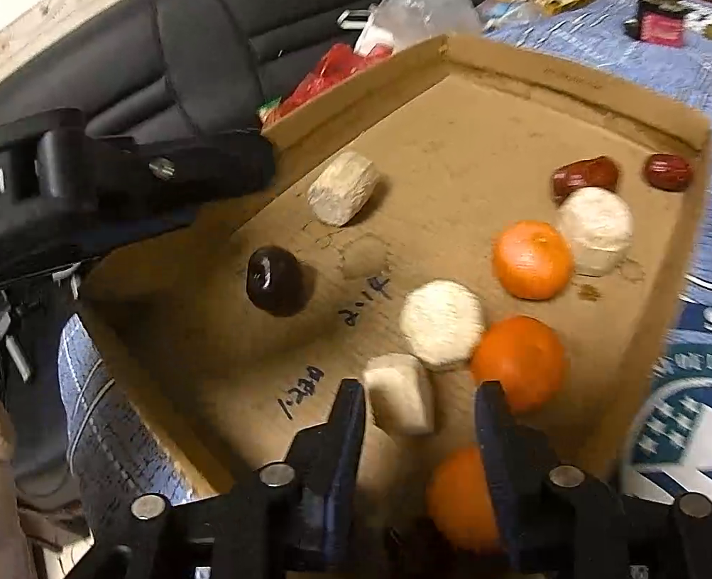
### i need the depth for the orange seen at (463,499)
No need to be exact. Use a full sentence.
Relative to the camera, the orange seen at (463,499) sits at a depth of 11 centimetres.

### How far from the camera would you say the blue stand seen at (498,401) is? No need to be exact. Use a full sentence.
The camera can't see the blue stand from here.

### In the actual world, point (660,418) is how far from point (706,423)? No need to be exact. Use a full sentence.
The segment joining point (660,418) and point (706,423) has a length of 2 centimetres.

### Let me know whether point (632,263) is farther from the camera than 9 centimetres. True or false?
True

